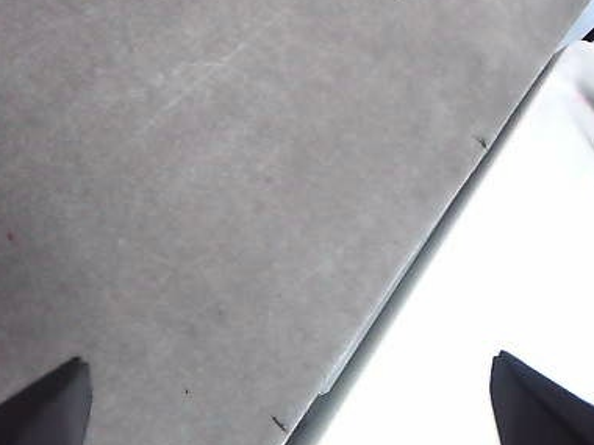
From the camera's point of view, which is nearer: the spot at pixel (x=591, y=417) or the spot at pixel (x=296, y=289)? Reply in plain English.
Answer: Pretty sure it's the spot at pixel (x=591, y=417).
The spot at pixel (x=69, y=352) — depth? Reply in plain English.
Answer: 286 mm, roughly.
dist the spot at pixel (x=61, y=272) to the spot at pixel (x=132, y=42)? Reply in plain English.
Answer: Around 119 mm, point to point.
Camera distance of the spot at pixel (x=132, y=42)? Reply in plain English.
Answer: Estimated at 341 mm.
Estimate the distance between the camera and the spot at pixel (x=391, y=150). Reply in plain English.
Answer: Around 399 mm.
